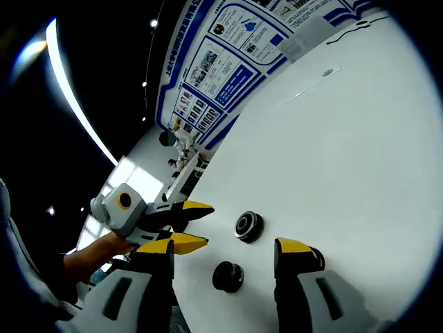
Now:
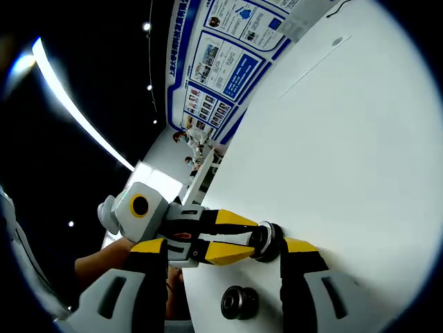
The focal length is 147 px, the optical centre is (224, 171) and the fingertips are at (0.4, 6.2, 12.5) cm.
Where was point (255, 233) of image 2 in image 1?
[242, 220]
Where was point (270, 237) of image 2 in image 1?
[253, 222]
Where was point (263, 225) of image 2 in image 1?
[248, 213]
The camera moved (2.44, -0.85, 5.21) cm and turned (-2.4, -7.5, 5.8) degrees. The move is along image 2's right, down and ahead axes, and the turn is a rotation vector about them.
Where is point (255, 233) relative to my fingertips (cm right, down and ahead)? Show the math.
Match in image 1: (242, 220)
Lens distortion: small
Corrected for the turn = (242, 220) rotated by (2.4, 7.5, -5.8) degrees = (266, 211)
Parallax in y = 211 - 233 = -22 px
Pixels from centre = 211 - 171 = 40 px
Depth = (focal length * move down - pixels from centre * move ahead) / parallax = (147 * (-0.85) - 40 * 5.21) / (-22) = (-124.95 - 208.4) / (-22) = -333.35 / (-22) = 15.2 cm
Right of the camera: about 3.5 cm
Down from the camera: about 6.9 cm
From the fingertips = (right, down, depth) - fingertips = (3.5, 6.9, 15.2) - (0.4, 6.2, 12.5) = (3.1, 0.7, 2.7) cm
Is that point where the fingertips would close? no
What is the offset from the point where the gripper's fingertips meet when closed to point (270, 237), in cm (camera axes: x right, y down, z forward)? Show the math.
Match in image 1: (253, 222)
Lens distortion: too large to triangulate
Depth: about 12.1 cm
Right of the camera: about 4.3 cm
Down from the camera: about 6.1 cm
From the fingertips = (right, down, depth) - fingertips = (4.3, 6.1, 12.1) - (0.4, 6.2, 12.5) = (3.9, -0.1, -0.4) cm
Is that point where the fingertips would close? maybe
